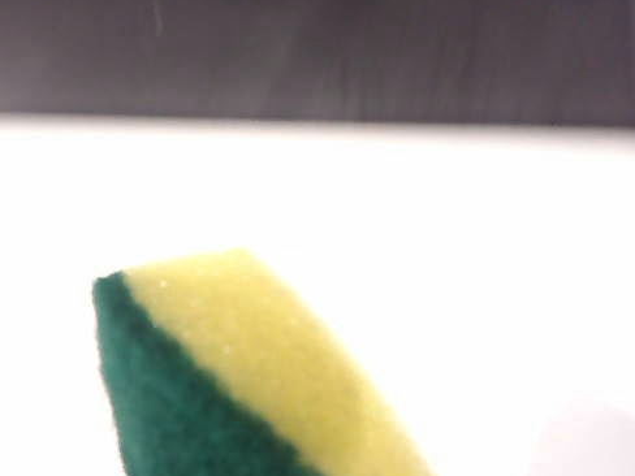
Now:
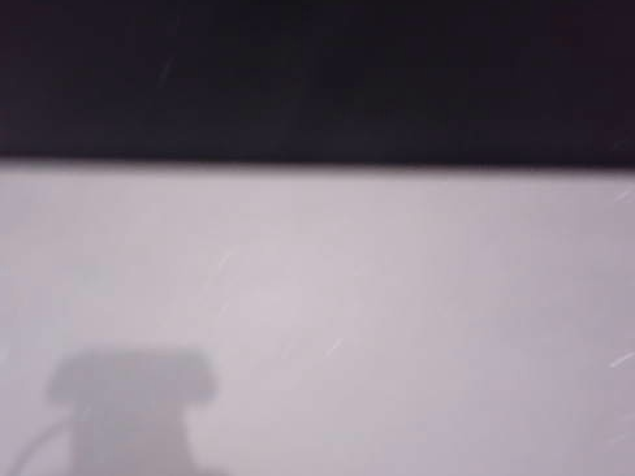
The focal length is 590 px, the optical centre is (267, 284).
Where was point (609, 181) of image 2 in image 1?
[492, 140]
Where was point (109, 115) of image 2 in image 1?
[112, 78]
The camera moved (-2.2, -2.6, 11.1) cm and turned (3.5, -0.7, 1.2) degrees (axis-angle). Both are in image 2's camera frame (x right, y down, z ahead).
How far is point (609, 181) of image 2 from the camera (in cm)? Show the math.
Same point in image 1: (492, 140)
Lens distortion: small
With the camera's turn undone = (492, 140) rotated by (-3.5, 0.7, -1.2) degrees = (495, 172)
Shift in x = 495 − 609 = -114 px
Pixels from centre = 495 − 267 = 228 px
Depth = (focal length × move right − pixels from centre × move ahead) ÷ shift = (590 × (-2.2) − 228 × 11.1) ÷ (-114) = (-1298 − 2530.8) ÷ (-114) = -3828.8 ÷ (-114) = 33.6 cm
